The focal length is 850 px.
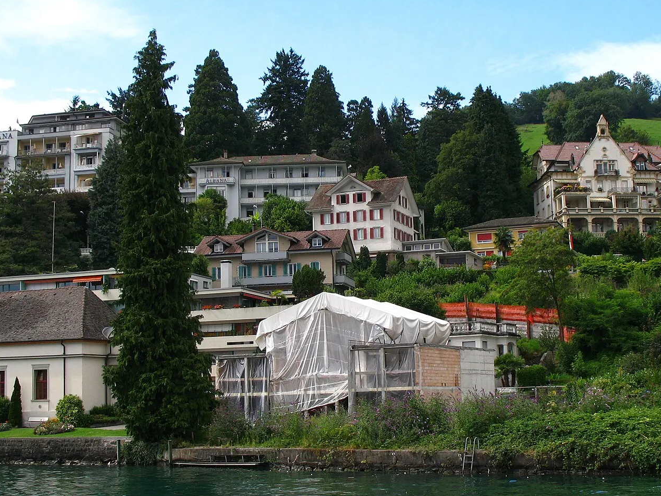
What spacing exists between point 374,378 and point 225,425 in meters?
5.87

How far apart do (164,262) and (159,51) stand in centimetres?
847

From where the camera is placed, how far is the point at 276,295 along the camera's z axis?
2393 inches

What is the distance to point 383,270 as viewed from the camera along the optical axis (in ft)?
246

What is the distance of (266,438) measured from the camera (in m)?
30.5

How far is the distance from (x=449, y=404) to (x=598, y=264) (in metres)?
38.5

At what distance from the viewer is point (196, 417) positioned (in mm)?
31327

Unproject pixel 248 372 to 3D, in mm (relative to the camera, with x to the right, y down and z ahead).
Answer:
(-3244, 4938, 33828)

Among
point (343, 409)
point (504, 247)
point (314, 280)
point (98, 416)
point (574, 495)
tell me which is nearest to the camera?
point (574, 495)

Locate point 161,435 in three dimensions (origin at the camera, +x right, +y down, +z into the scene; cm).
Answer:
(-615, 684, 3110)

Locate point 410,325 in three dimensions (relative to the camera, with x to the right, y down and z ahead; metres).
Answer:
(3.03, 2.93, 31.97)

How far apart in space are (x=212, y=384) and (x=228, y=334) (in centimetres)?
1961

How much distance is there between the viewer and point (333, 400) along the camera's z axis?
104 ft

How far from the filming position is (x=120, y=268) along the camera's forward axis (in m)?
32.5

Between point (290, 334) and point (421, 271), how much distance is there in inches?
1520

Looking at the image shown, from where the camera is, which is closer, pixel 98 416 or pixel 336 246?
pixel 98 416

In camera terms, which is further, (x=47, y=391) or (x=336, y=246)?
(x=336, y=246)

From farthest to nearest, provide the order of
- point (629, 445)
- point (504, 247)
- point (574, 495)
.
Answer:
point (504, 247) → point (629, 445) → point (574, 495)

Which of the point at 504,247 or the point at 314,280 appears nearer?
the point at 314,280

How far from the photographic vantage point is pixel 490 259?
7624 centimetres

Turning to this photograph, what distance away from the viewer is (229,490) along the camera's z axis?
23110 mm

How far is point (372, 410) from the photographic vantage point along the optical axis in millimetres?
28611

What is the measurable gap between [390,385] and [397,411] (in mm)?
2361
